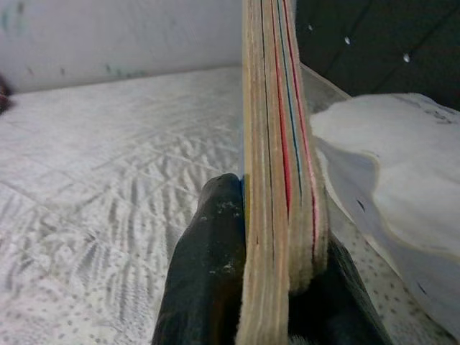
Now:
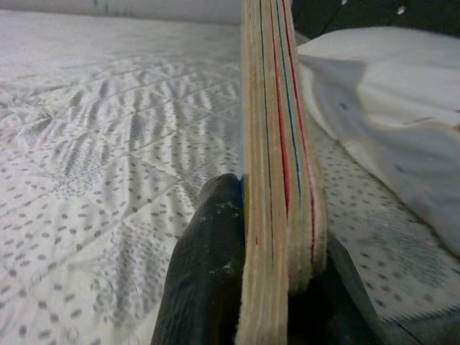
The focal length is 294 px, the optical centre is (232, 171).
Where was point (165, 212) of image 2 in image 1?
out of view
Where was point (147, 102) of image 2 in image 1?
[175, 204]
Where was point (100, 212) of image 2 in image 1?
out of view
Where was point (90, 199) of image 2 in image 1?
out of view
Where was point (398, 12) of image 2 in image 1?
[404, 59]
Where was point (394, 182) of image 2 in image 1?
[418, 296]
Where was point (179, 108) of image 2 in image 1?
hidden
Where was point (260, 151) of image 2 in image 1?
moved
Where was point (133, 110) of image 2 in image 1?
[164, 218]
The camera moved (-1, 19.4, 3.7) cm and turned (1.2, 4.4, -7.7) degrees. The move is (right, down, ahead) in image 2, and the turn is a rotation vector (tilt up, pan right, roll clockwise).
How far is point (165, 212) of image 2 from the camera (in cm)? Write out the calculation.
Match in image 1: out of view, so can't triangulate
Estimated depth ≈ 33.5 cm
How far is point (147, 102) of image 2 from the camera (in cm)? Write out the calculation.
Match in image 1: (175, 204)
Lens distortion: small
Without the rotation = (175, 204) rotated by (-1.2, -4.4, 7.7) degrees = (147, 201)
Disparity in y = 201 − 102 = 99 px
Pixels from centre = 201 − 171 = 30 px
Depth = (focal length × move down − pixels from centre × move ahead) ÷ disparity = (294 × 19.4 − 30 × 3.7) ÷ 99 = (5703.6 − 111) ÷ 99 = 5592.6 ÷ 99 = 56.5 cm
